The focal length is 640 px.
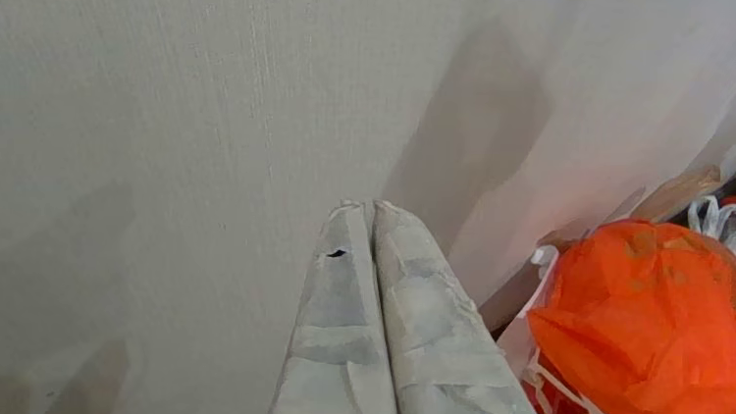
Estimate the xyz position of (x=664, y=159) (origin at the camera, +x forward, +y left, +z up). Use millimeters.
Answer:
(675, -294, 46)

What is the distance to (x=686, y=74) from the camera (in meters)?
0.537

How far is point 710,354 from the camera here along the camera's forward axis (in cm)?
52.3

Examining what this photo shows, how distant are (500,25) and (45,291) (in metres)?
0.258

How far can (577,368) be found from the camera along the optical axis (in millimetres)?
524

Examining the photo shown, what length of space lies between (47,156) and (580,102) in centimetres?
35.3

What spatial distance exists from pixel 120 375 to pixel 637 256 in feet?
1.437

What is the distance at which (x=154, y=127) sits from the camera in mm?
252

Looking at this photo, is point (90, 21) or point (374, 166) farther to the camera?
point (374, 166)

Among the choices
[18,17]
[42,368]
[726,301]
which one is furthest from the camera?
[726,301]

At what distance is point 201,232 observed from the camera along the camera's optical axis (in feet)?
1.043

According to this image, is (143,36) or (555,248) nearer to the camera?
(143,36)

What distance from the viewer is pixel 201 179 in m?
0.290

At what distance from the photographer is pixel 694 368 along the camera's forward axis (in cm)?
51.7

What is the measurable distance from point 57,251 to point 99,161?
0.051 meters

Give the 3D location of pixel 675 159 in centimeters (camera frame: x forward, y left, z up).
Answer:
(69.4, -31.3, 4.7)

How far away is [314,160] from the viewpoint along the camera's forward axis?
0.329 meters

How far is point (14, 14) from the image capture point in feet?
0.619

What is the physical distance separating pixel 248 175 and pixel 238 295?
10.3 centimetres

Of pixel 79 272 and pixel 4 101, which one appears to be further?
pixel 79 272

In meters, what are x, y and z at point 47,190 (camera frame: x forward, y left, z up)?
(0.241, 0.125, 0.006)

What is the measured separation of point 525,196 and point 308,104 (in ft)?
0.926

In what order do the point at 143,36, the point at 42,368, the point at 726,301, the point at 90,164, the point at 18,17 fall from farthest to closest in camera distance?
the point at 726,301 > the point at 42,368 > the point at 90,164 > the point at 143,36 > the point at 18,17
